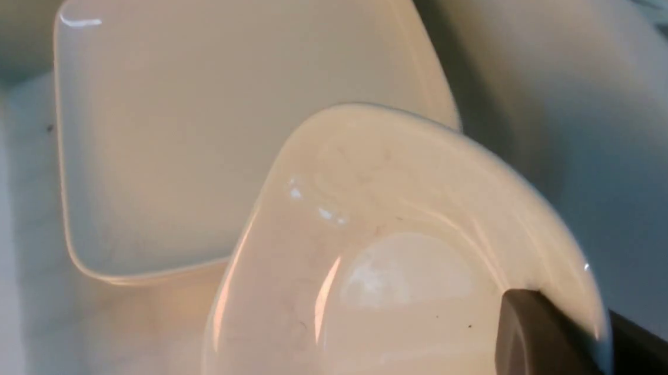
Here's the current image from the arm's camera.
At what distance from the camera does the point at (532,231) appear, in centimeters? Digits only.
10.3

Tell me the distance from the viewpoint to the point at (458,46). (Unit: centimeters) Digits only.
34.5

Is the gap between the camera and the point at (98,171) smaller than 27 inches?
yes

